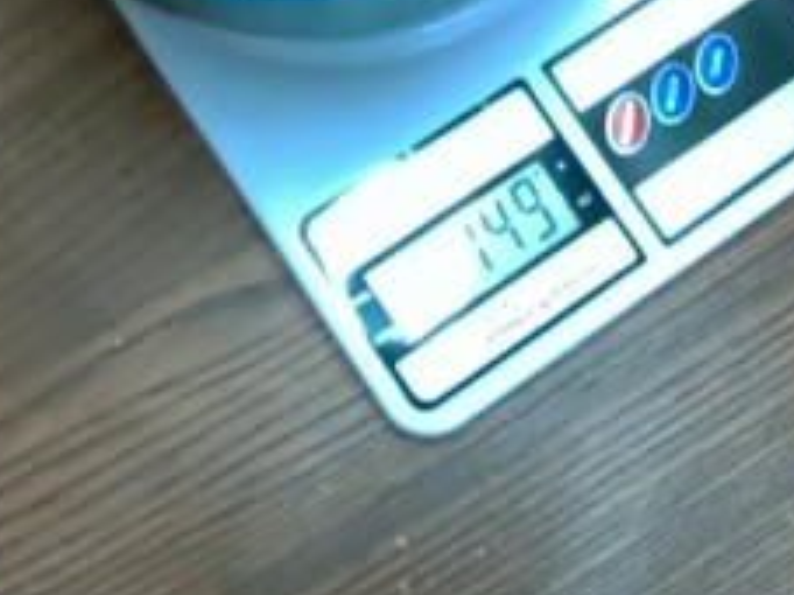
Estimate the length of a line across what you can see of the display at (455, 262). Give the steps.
True size ≈ 5.2 cm
Edges: (387, 308), (562, 191)
Apparent size = √((562 − 387)² + (308 − 191)²) = 211 px
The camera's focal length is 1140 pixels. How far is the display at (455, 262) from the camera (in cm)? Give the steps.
Depth = focal length × true size ÷ apparent size = 1140 × 5.2 ÷ 211 = 28.1 cm
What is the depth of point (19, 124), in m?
0.302
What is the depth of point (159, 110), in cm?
30.4
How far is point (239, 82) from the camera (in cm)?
28.4
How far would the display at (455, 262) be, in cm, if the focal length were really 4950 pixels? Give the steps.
Depth = focal length × true size ÷ apparent size = 4950 × 5.2 ÷ 211 = 122.0 cm
